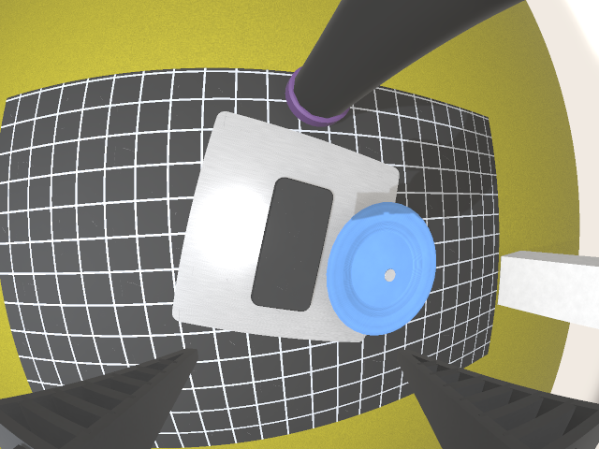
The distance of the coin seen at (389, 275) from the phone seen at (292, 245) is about 16cm.
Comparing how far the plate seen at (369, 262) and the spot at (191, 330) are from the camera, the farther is the plate seen at (369, 262).
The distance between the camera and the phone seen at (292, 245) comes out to 34cm.
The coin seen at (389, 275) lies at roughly 38cm from the camera.
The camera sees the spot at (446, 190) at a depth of 43cm.
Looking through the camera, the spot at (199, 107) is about 31cm away.
